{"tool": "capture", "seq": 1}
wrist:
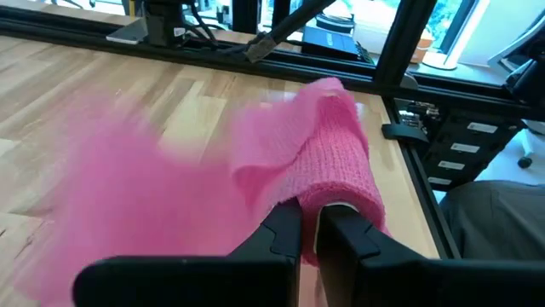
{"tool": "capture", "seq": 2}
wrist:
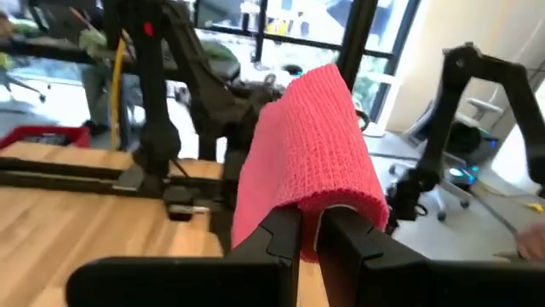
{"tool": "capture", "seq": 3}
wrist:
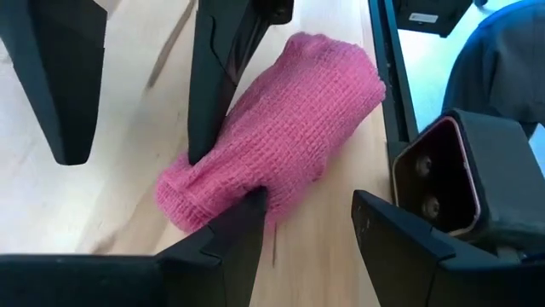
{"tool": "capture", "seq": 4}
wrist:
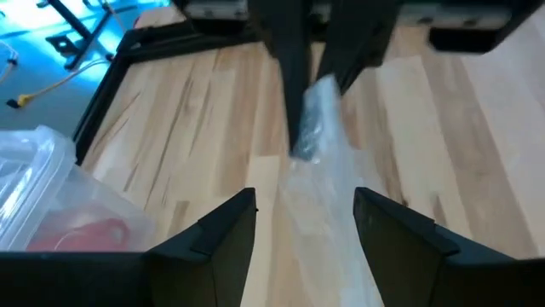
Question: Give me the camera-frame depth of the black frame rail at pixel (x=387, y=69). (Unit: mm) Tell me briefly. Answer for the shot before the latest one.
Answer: Somewhere near 180 millimetres.

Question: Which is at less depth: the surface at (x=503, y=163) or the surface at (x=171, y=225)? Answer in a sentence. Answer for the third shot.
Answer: The surface at (x=503, y=163) is closer to the camera.

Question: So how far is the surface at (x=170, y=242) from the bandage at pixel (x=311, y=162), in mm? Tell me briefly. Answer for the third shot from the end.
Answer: approx 511 millimetres

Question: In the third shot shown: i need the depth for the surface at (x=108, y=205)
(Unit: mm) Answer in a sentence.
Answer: Its depth is about 128 millimetres.

